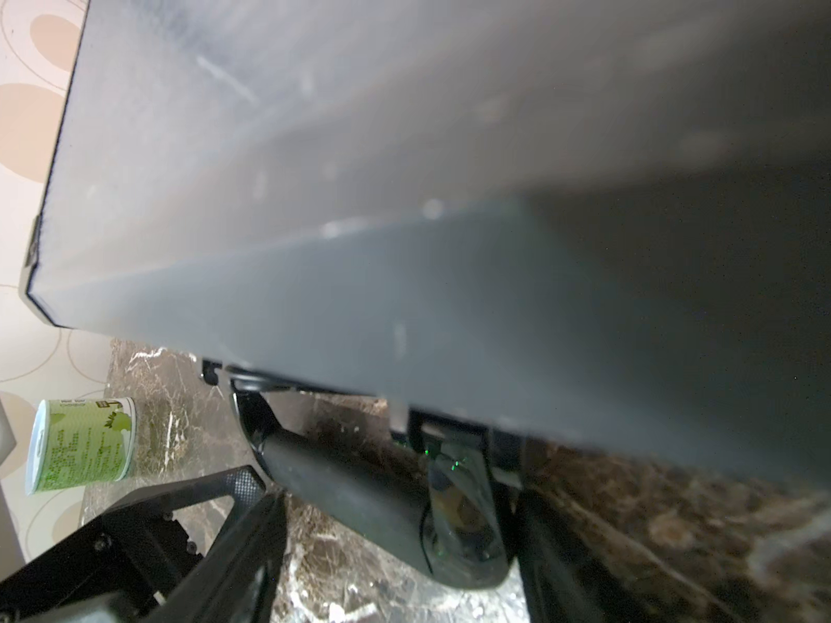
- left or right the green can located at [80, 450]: Left.
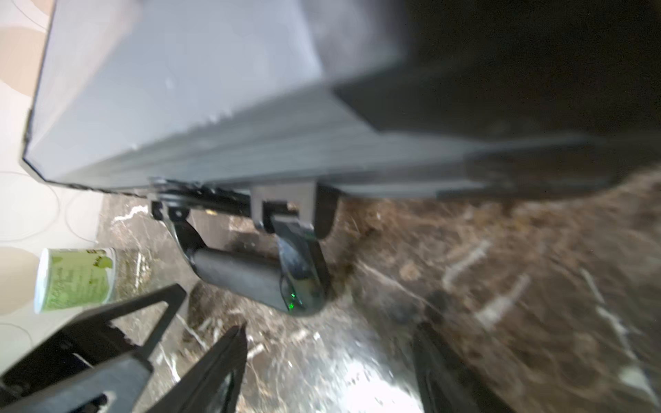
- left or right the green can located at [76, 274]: Left.
